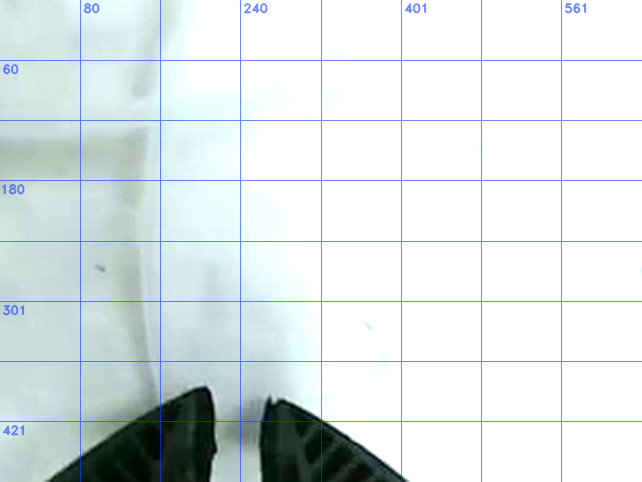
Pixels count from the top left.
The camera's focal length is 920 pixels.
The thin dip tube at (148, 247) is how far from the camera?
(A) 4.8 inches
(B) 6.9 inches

(A) 4.8 inches

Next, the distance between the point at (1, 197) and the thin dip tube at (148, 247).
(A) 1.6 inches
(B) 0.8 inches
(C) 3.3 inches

(B) 0.8 inches

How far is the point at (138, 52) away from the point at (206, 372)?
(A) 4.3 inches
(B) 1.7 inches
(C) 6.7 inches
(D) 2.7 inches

(B) 1.7 inches

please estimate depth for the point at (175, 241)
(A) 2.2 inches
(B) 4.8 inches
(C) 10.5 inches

(B) 4.8 inches

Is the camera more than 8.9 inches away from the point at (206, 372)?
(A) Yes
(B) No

(B) No

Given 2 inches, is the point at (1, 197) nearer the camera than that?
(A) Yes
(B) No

(B) No

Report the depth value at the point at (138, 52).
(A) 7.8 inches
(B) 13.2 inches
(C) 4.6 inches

(C) 4.6 inches

